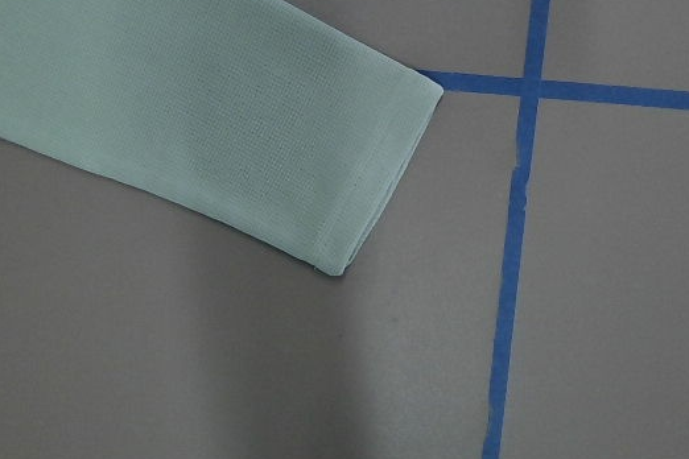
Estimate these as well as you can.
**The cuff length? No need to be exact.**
around 5 in

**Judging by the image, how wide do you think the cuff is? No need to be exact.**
around 1 in

